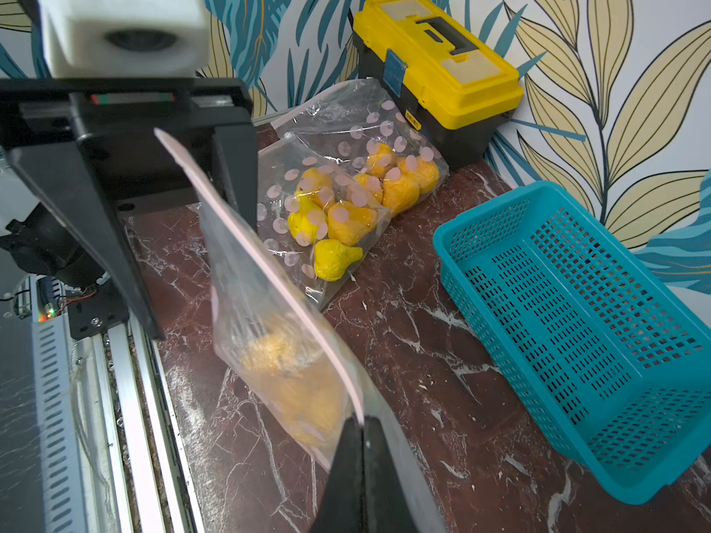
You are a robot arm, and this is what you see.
**Question:** Let me know the depth of the teal basket seen at (587, 323). (Unit: millimetres)
**Answer:** 494mm

**Question:** What's the distance to the yellow toolbox seen at (439, 69) from the camera position in millimetres?
**Answer:** 509mm

**Question:** Depth reading at point (94, 130) in millimetres?
**Answer:** 121mm

